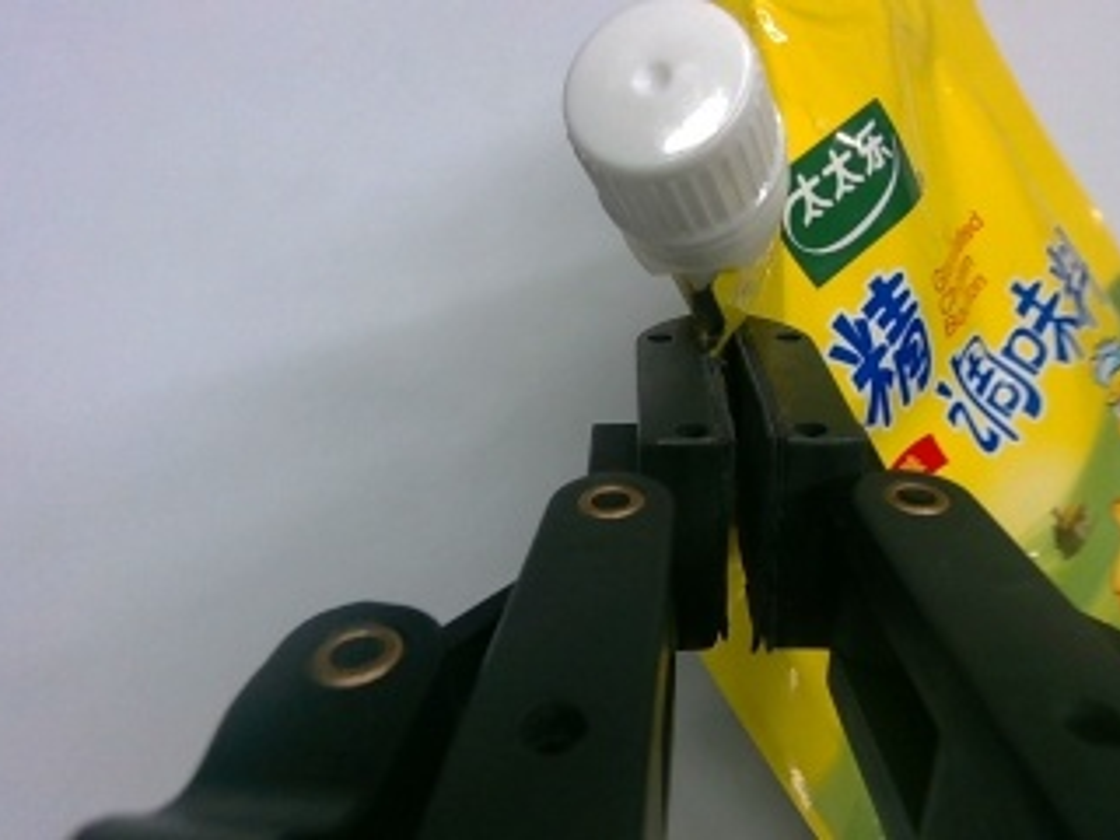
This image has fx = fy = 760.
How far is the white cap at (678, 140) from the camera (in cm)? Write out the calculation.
Actual size ≈ 2.2 cm
Endpoints: (593, 183), (768, 95)
Size in the image = √((768 - 593)² + (183 - 95)²) = 196 px
Depth = focal length × actual size / size in the image = 760 × 2.2 / 196 = 8.5 cm
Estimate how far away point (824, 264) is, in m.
0.112
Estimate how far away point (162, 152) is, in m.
0.178
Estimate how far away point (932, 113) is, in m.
0.134
